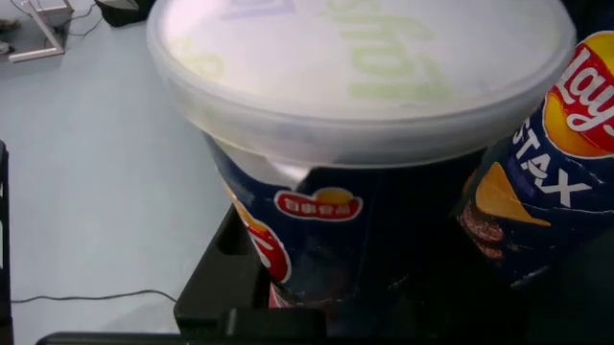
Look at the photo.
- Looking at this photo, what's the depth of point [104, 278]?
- 114.6 cm
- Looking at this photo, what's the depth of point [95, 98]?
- 168.1 cm
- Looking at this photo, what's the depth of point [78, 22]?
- 220.3 cm
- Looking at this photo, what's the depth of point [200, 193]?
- 132.6 cm
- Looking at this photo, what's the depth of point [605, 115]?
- 12.1 cm
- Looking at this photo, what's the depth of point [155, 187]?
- 135.5 cm
